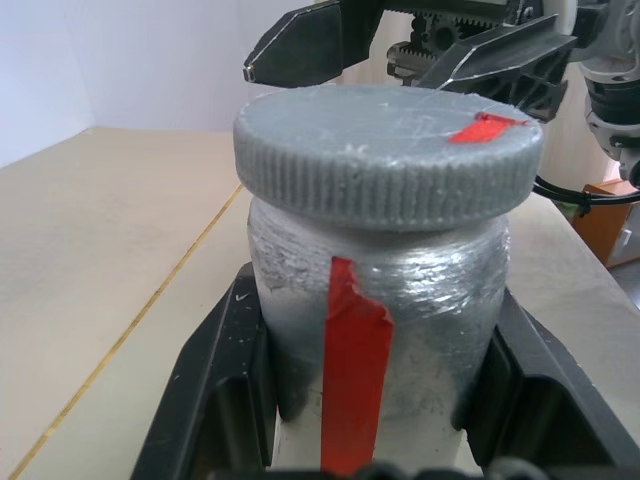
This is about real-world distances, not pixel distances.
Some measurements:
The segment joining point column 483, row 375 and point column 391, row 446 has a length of 2 cm.
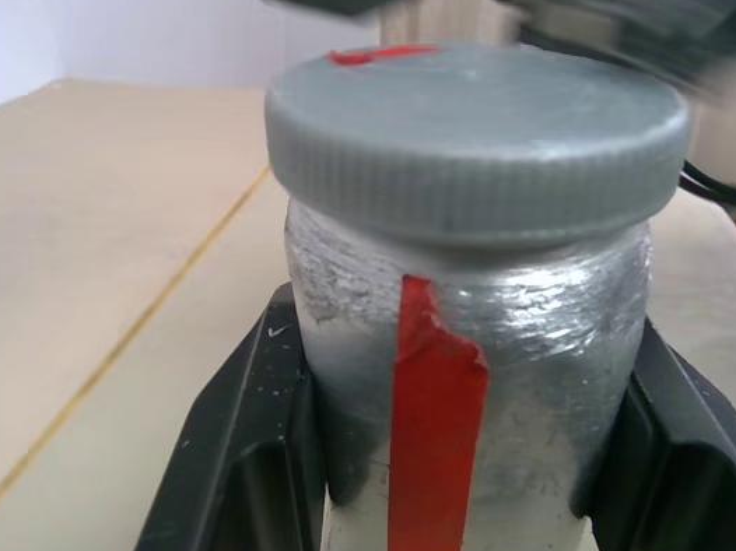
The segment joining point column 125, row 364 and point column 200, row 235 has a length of 13 cm.
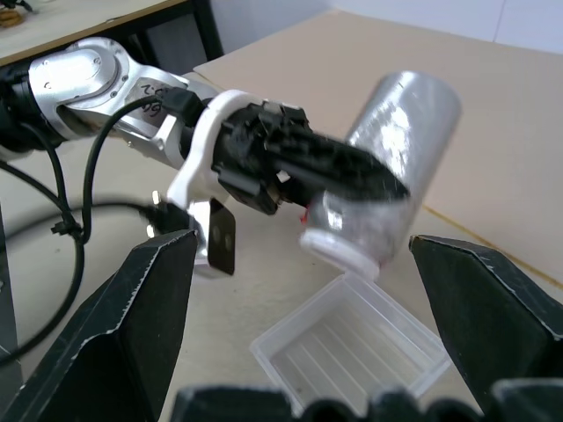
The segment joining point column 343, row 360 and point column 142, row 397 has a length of 23 cm.
